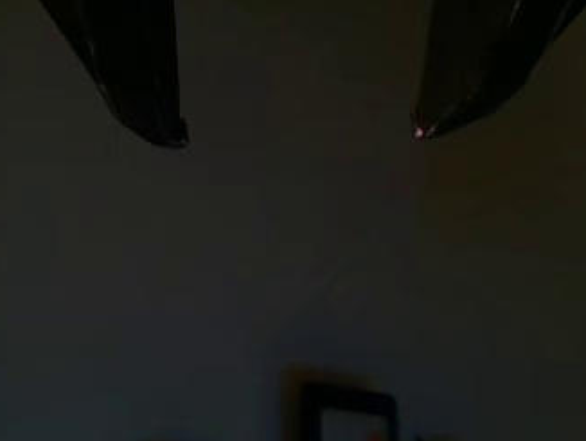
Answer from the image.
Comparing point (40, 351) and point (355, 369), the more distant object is point (355, 369).
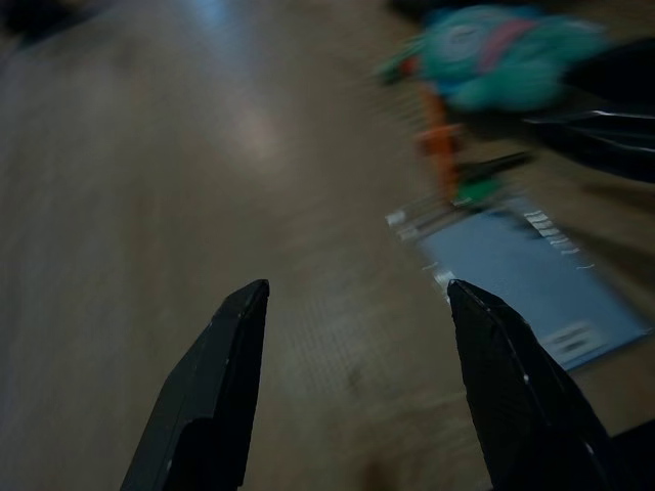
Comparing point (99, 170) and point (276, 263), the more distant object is point (99, 170).
